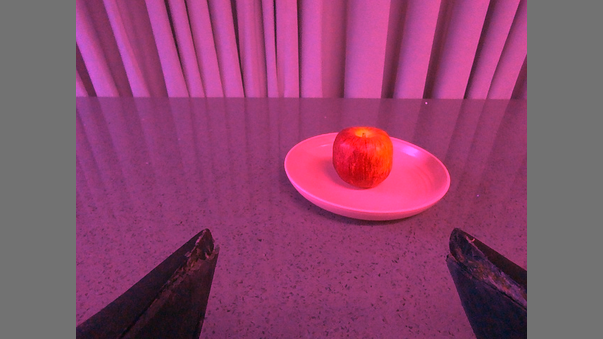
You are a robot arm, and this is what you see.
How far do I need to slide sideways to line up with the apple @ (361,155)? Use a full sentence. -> The left/right displacement of the apple @ (361,155) relative to the tool tip is 55 mm right.
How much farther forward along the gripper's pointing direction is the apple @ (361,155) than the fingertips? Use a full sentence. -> Measured along the approach axis, the fingertips are short of the apple @ (361,155) by 188 mm.
